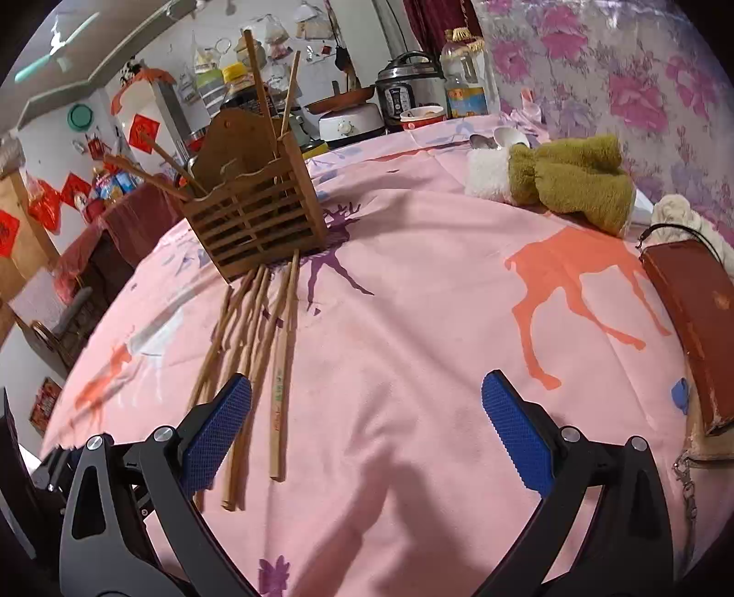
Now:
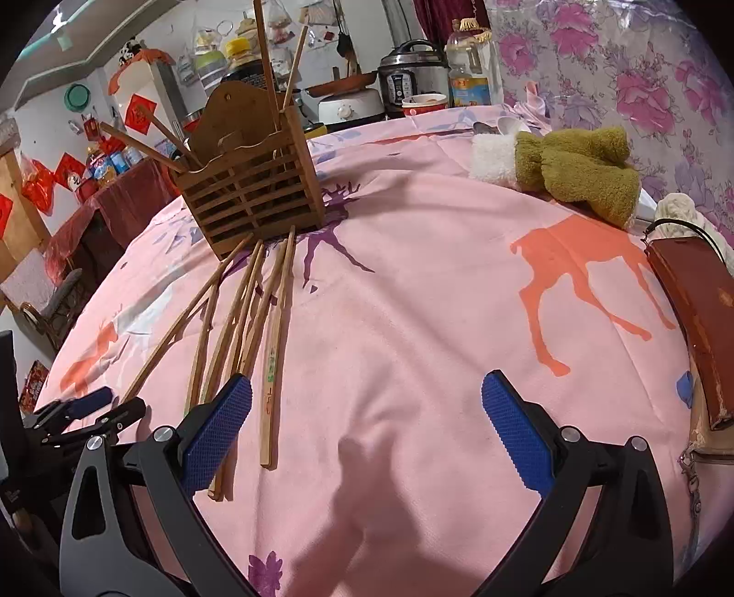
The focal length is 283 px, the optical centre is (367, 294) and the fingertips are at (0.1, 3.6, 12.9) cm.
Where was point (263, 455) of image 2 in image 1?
[273, 468]
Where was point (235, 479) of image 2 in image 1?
[247, 490]
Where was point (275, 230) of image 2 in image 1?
[280, 254]
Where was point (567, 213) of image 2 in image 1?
[561, 225]
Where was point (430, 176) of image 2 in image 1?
[427, 194]
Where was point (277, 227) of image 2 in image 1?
[281, 250]
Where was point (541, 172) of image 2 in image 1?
[535, 185]
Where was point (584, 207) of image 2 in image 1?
[579, 217]
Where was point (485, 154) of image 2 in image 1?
[480, 170]
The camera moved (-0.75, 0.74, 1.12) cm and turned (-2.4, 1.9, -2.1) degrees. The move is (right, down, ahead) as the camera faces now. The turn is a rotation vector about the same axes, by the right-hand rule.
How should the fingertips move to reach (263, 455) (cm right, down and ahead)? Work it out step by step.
In image 1: (273, 468)
Lens distortion: too large to triangulate
Estimated depth ≈ 13.1 cm
Right of the camera ≈ -5.7 cm
Down from the camera ≈ 8.9 cm
From the fingertips = (right, down, depth) − fingertips = (-5.7, 8.9, 13.1) − (0.1, 3.6, 12.9) = (-5.8, 5.3, 0.2) cm
If I closed now, would that point be between the fingertips? no
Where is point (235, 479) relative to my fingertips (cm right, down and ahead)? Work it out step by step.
In image 1: (247, 490)
Lens distortion: too large to triangulate
Estimated depth ≈ 12.3 cm
Right of the camera ≈ -7.6 cm
Down from the camera ≈ 10.6 cm
From the fingertips = (right, down, depth) − fingertips = (-7.6, 10.6, 12.3) − (0.1, 3.6, 12.9) = (-7.7, 7.0, -0.6) cm
If I closed now, would that point be between the fingertips? no
